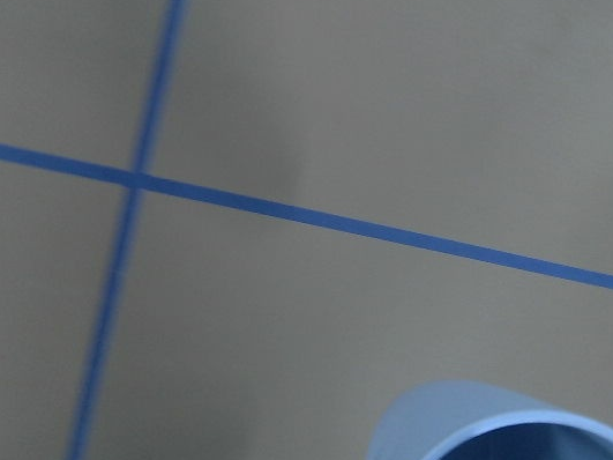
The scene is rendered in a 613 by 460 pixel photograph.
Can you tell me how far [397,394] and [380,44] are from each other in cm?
24.4

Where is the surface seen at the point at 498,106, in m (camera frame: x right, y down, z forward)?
(0.132, -0.085, 0.366)

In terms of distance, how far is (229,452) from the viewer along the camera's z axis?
1.244ft

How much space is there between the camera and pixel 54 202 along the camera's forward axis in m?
0.349

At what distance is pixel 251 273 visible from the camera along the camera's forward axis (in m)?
0.365

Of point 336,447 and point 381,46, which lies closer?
point 381,46

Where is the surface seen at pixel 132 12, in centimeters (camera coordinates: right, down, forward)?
(-10.8, -13.5, 33.9)

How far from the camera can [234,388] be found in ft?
1.226

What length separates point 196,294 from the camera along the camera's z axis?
1.193ft

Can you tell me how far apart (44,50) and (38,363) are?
0.200 m

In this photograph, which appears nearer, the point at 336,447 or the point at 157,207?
the point at 157,207

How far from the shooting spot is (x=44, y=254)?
352 millimetres

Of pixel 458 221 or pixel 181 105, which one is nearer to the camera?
pixel 181 105

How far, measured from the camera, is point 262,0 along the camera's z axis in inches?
13.56

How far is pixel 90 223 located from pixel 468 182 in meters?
0.254

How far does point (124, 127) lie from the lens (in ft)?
1.138

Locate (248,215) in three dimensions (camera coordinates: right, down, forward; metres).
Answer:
(-0.038, -0.010, 0.360)

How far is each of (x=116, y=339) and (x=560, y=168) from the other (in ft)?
1.079

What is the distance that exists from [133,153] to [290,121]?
0.102 meters

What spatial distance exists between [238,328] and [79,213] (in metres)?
0.127

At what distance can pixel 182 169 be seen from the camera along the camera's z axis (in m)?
0.353
